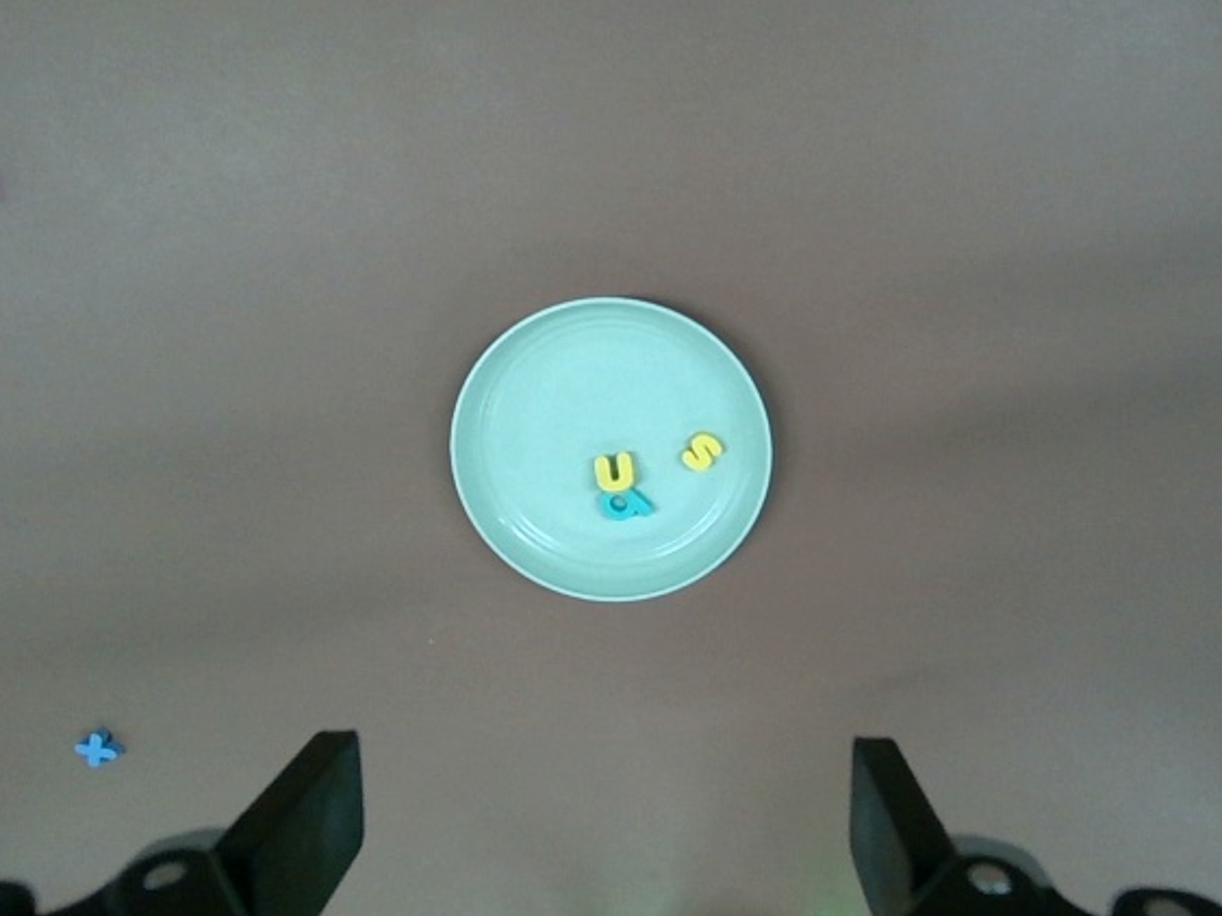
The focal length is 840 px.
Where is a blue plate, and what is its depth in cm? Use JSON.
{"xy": [589, 380], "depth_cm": 52.3}
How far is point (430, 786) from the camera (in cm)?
62.9
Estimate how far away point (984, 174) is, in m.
0.484
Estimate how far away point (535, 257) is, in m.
0.503
